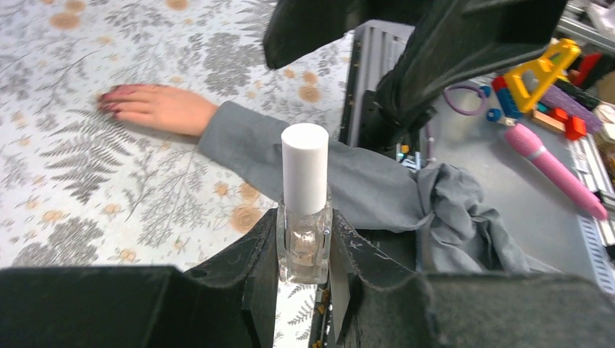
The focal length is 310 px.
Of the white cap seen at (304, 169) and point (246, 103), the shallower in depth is the white cap seen at (304, 169).
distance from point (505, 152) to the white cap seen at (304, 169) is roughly 654 mm
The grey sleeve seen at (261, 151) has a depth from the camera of 430 mm.
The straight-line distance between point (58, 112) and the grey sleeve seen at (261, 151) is 275 mm.
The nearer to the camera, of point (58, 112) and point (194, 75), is point (58, 112).
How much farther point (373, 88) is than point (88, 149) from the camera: 207 mm.
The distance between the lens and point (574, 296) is 32 mm.
